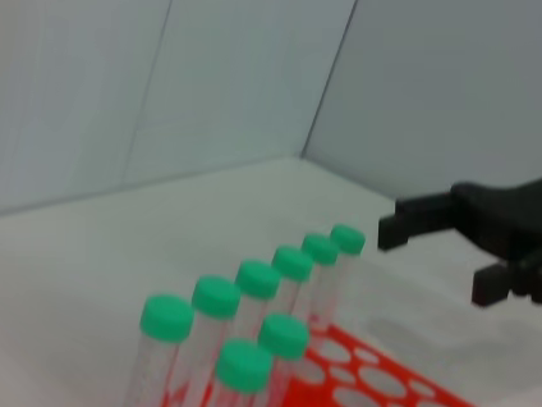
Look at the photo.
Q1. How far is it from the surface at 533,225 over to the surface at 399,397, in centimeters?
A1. 13.1

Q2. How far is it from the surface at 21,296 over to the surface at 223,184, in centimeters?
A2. 37.8

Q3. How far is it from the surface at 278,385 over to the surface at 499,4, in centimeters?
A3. 74.2

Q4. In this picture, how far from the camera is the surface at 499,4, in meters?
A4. 0.959

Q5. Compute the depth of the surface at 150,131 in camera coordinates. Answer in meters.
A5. 0.746

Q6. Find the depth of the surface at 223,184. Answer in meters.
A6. 0.871

